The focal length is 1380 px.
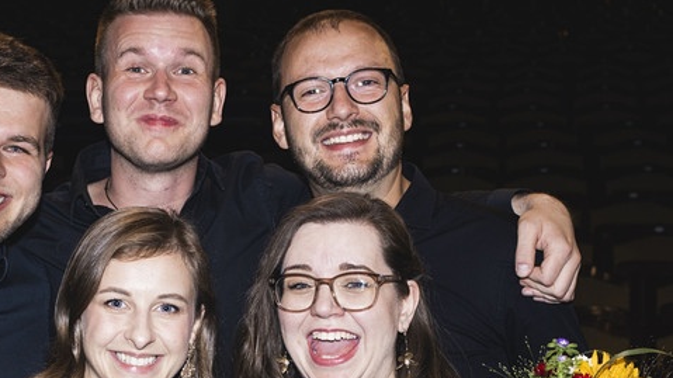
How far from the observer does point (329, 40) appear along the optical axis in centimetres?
364

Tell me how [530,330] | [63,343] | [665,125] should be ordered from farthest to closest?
[665,125] > [530,330] > [63,343]

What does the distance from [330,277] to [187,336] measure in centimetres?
33

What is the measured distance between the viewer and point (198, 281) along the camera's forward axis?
292cm

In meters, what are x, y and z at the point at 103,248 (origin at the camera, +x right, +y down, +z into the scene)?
(-0.48, 0.12, 2.84)

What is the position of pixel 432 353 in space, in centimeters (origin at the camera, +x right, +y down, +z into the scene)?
(21, 36, 299)

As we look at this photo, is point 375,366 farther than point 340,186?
No

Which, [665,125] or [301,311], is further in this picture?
[665,125]

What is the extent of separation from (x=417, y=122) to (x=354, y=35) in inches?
335

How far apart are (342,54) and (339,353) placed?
102 centimetres

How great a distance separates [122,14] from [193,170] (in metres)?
0.47

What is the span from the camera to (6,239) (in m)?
3.25

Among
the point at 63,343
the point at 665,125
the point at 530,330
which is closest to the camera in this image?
the point at 63,343

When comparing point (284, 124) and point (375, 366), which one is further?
point (284, 124)

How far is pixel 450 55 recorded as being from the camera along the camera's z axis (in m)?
16.9

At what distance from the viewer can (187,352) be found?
2888mm

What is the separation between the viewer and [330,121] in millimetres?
3516

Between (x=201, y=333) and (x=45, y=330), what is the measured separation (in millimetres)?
525

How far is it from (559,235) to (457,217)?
29 centimetres

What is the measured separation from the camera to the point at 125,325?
2.80m

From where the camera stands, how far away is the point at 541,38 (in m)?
18.7

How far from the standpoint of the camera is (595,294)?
7.25m

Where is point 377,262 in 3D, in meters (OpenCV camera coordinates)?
(0.09, 0.16, 2.94)
